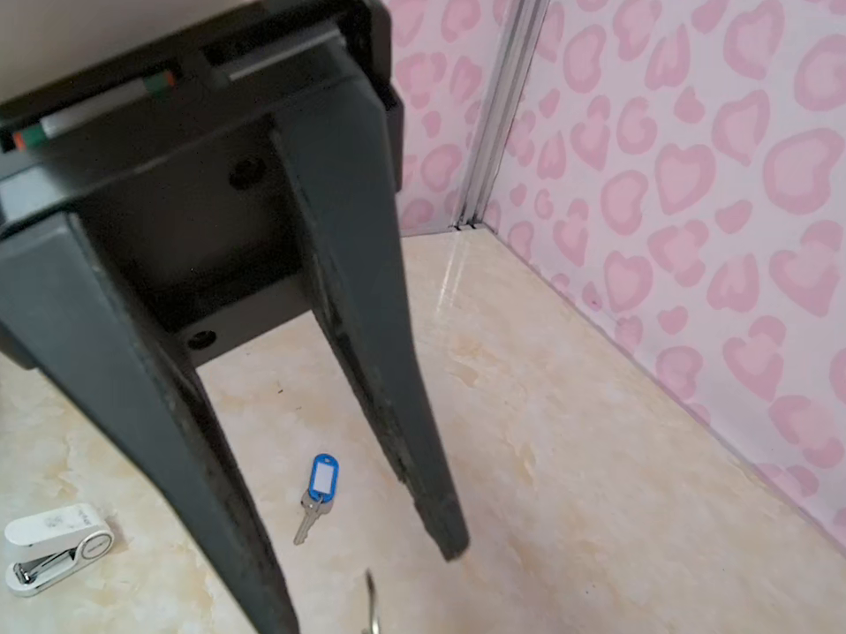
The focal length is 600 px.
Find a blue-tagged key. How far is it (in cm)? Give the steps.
Position in the image: (321, 485)
Opposite edges: (304, 541), (331, 454)
Span in pixels = sqrt((331 - 304)^2 + (541 - 454)^2) = 91 px
Actual span: about 7.5 cm
Distance from the camera = focal length * actual span / span in pixels = 600 * 7.5 / 91 = 49.5 cm
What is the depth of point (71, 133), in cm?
10.5
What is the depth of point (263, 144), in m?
0.110
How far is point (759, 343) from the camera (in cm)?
61.9
